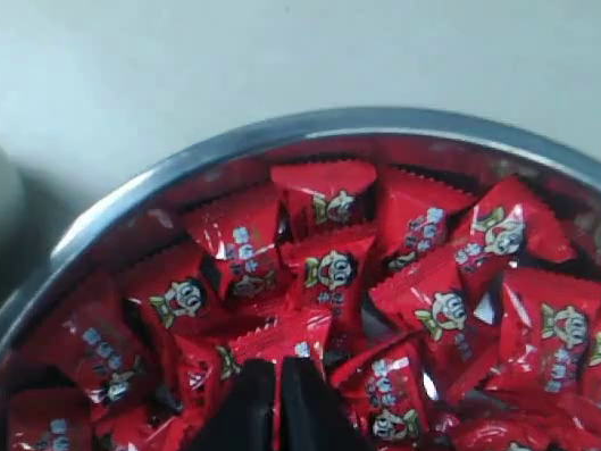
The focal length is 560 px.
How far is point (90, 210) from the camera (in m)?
0.15
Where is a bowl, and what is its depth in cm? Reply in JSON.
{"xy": [468, 150], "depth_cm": 15.4}
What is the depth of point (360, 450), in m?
0.08
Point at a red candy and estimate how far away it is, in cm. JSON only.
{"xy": [324, 192], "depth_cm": 15.6}
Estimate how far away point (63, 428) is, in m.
0.16
